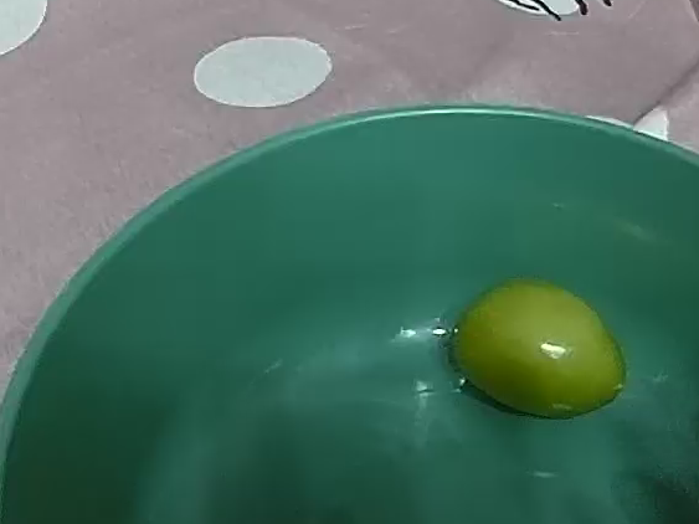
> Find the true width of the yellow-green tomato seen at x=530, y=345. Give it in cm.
5.0
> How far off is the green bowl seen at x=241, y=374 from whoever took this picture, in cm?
21.9
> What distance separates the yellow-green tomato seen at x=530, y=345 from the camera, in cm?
21.0
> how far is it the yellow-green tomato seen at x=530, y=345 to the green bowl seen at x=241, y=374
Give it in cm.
8.3
